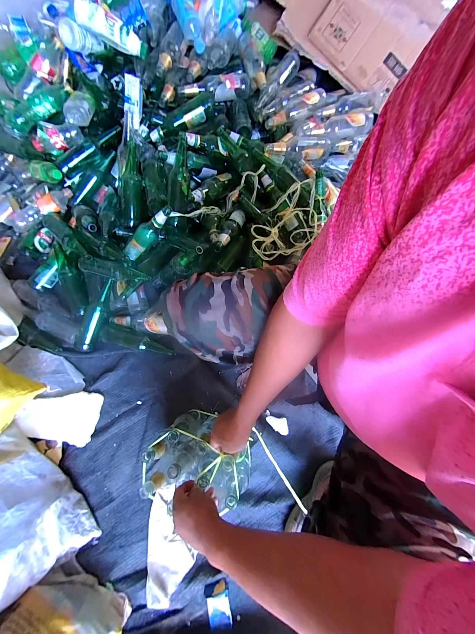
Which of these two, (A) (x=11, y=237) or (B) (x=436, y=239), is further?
(A) (x=11, y=237)

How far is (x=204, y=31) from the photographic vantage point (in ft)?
2.619

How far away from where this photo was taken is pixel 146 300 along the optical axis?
2.800 feet

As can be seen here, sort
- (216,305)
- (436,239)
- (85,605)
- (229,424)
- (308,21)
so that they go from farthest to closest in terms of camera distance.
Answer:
(308,21) → (85,605) → (229,424) → (216,305) → (436,239)

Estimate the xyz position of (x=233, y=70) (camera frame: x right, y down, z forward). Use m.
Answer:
(-0.014, -0.877, 0.836)

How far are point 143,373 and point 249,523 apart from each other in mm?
567

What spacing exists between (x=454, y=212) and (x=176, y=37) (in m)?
1.133

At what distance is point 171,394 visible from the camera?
2.695 ft

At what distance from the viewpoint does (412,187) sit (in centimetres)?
15.5

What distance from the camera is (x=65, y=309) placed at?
857 millimetres

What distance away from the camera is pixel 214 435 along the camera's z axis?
522mm

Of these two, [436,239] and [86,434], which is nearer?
[436,239]

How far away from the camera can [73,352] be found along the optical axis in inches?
32.90

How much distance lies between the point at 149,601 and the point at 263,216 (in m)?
1.186

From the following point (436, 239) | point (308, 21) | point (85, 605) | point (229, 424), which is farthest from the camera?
point (308, 21)

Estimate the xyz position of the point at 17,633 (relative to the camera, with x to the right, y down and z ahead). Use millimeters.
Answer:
(-484, 696, 518)

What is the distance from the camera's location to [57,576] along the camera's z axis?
2.126 feet

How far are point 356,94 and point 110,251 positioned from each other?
3.450ft

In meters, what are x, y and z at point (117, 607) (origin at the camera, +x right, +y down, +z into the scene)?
(-0.334, 0.813, 0.658)

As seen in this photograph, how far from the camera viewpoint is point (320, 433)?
2.562 ft

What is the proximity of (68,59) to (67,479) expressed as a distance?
1.367 meters

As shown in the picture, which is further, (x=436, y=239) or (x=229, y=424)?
(x=229, y=424)
